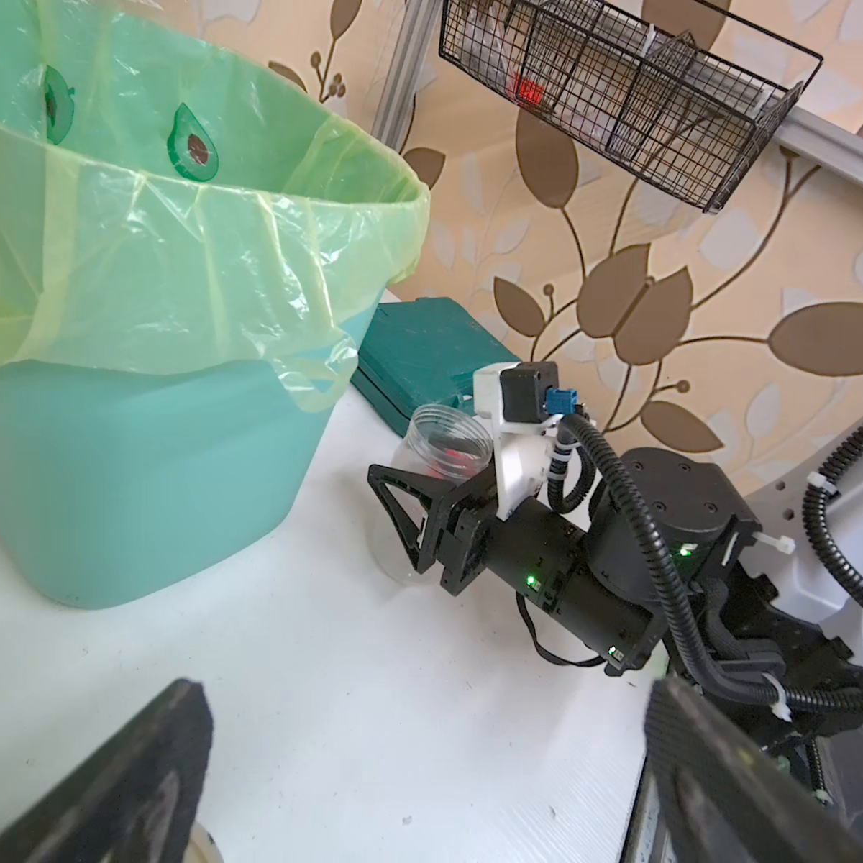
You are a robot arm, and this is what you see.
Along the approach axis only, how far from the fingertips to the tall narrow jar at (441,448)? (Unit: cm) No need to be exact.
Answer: 25
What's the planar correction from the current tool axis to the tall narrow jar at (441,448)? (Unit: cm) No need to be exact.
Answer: right: 1, then down: 9
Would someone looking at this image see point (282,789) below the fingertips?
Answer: yep
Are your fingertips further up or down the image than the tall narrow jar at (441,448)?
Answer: down
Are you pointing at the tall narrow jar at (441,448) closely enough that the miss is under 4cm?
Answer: nope
